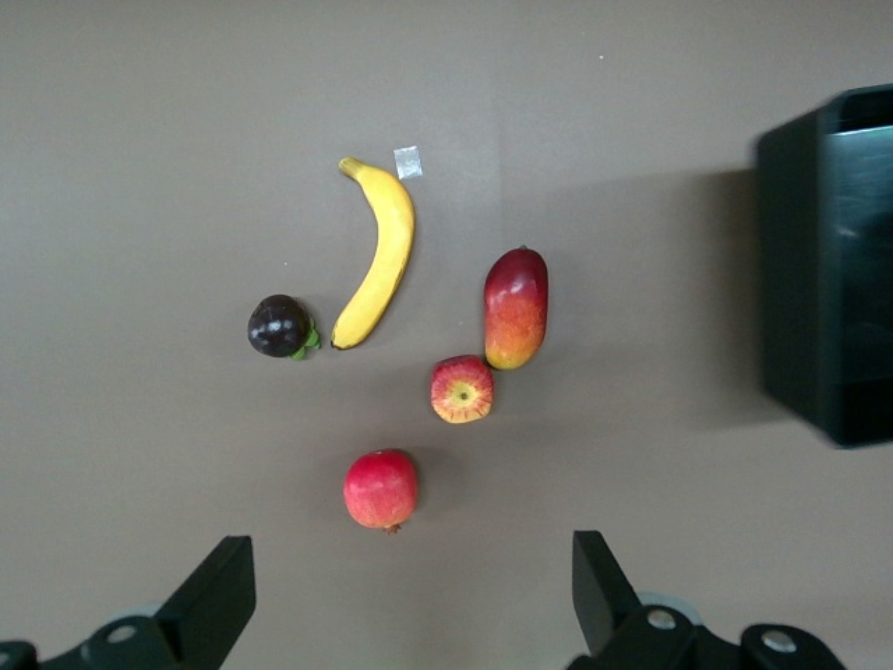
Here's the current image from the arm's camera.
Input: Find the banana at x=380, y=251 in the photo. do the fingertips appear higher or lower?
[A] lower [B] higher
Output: [A] lower
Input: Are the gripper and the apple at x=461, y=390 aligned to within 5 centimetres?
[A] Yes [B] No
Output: [A] Yes
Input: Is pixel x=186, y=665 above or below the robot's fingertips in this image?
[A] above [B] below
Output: [B] below
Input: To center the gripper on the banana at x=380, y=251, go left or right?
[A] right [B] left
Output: [B] left
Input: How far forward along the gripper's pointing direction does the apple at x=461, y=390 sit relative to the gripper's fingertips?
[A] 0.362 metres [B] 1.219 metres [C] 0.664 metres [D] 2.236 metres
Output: [A] 0.362 metres
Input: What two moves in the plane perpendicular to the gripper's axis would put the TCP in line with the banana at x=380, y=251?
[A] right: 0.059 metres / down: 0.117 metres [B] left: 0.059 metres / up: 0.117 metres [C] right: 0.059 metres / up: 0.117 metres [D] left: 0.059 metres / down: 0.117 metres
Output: [B] left: 0.059 metres / up: 0.117 metres
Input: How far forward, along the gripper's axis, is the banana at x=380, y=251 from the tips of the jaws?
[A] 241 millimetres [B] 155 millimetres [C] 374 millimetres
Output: [C] 374 millimetres
